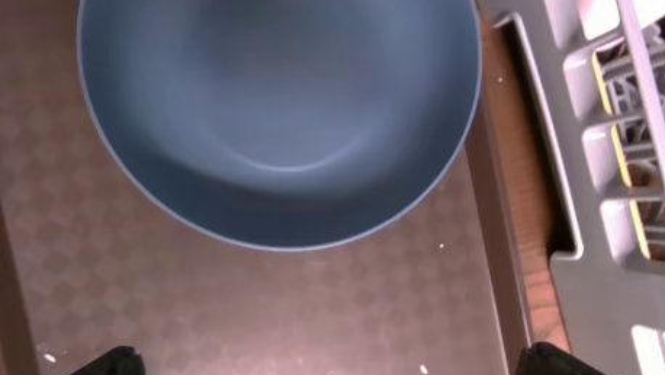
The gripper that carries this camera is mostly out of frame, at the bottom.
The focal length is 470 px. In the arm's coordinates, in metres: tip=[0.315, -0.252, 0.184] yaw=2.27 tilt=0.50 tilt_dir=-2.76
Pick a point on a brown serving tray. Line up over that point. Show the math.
Brown serving tray: pixel (330, 359)
Where the gripper would land: (271, 265)
Error right in the image ≈ 0.036 m
Error up in the image ≈ -0.058 m
Image right, in the arm's axes = (cos(yaw), sin(yaw)) = (cos(2.27), sin(2.27)) = (-0.644, 0.765)
Image up, in the arm's axes = (-sin(yaw), cos(yaw)) = (-0.765, -0.644)
Move = error right · image right + error up · image up = 0.036 · (-0.644, 0.765) + (-0.058) · (-0.765, -0.644) = (0.021, 0.065) m
New position = tip + move = (0.315, -0.252) + (0.021, 0.065) = (0.336, -0.187) m
Length of the move = √(0.021² + 0.065²) = 0.068 m
Lined up before moving (within 0.02 m)? 0.068 ≥ 0.02, so no
